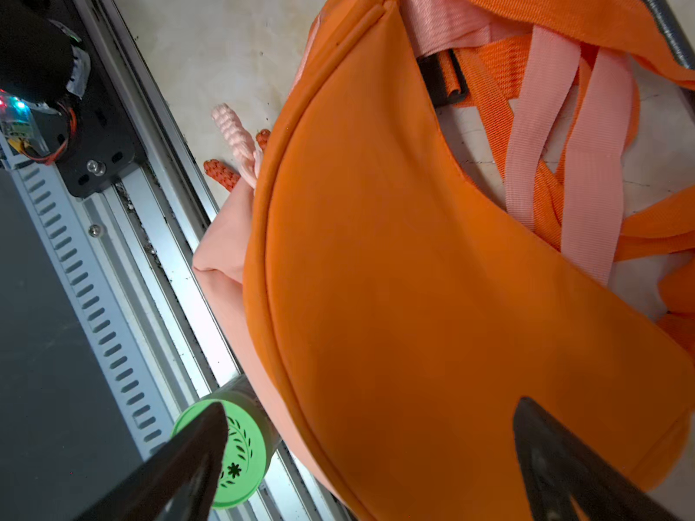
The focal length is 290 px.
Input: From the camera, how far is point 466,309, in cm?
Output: 15.1
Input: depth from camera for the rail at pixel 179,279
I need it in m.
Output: 0.258
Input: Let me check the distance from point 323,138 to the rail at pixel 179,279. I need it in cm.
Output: 20.1
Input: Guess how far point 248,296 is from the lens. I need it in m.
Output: 0.110
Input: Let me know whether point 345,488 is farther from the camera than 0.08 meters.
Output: Yes.
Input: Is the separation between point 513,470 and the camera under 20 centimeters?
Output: Yes.
